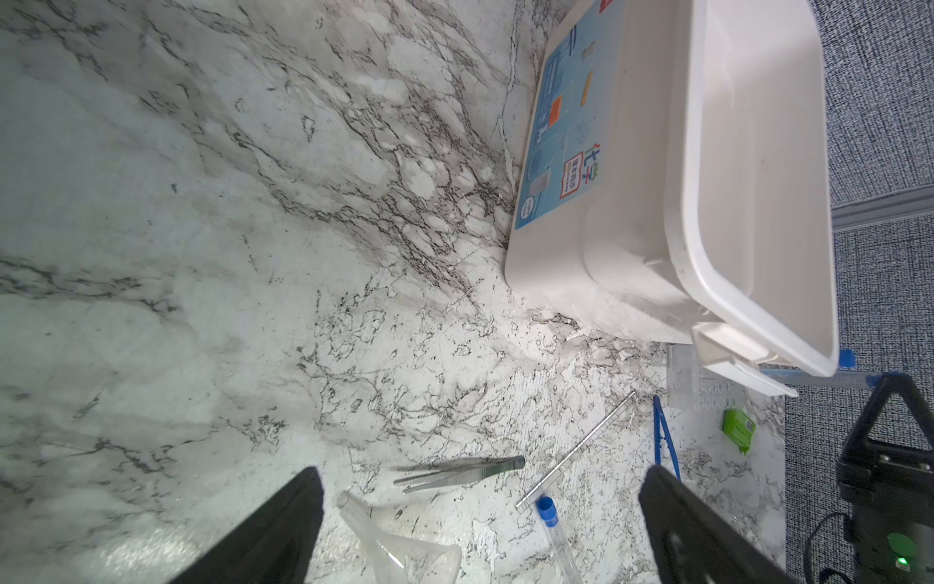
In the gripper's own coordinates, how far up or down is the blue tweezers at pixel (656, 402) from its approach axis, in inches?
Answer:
down by 8.0
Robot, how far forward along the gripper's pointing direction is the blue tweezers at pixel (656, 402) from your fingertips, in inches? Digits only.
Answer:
9.7
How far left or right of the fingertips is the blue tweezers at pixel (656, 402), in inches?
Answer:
right by 8.8
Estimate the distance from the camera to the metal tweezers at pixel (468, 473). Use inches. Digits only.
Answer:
10.3
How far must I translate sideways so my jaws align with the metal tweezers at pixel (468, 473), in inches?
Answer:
left by 0.3
